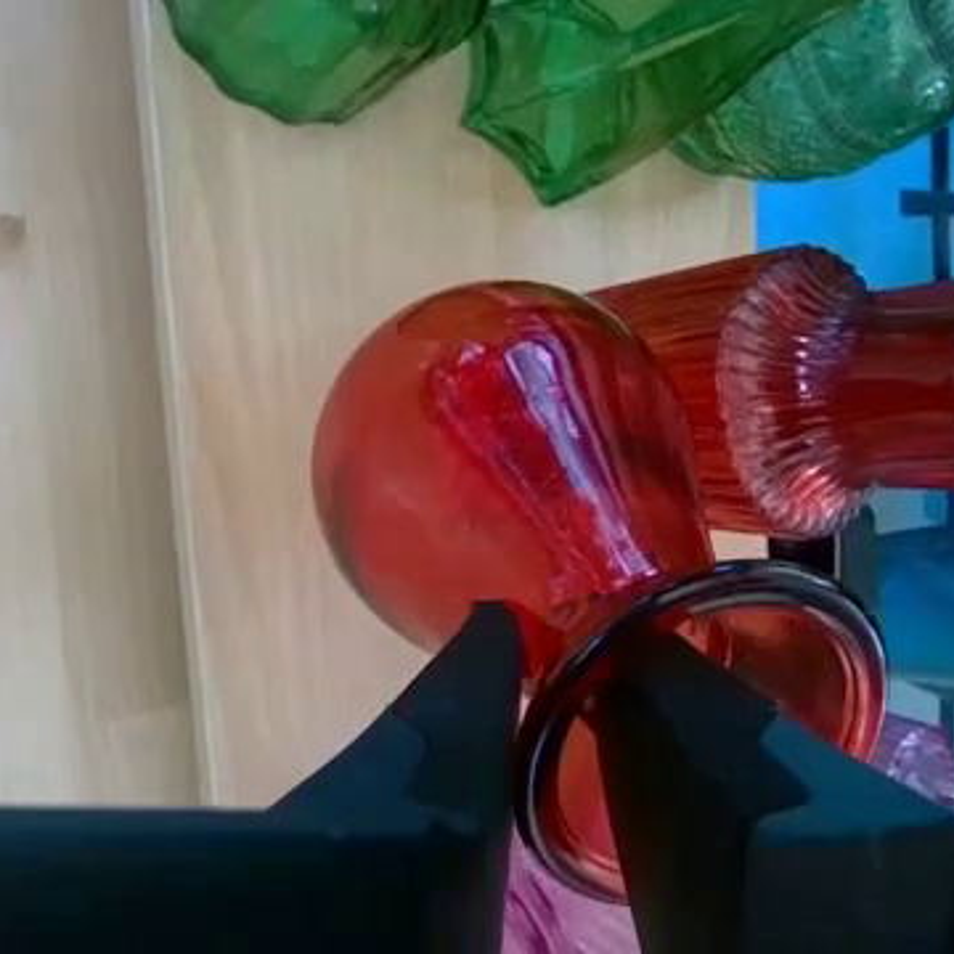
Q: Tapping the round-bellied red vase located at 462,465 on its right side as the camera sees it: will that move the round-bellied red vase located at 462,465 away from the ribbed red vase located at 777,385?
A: Yes.
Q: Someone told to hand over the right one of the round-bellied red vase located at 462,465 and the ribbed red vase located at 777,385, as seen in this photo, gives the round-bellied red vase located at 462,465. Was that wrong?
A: Yes.
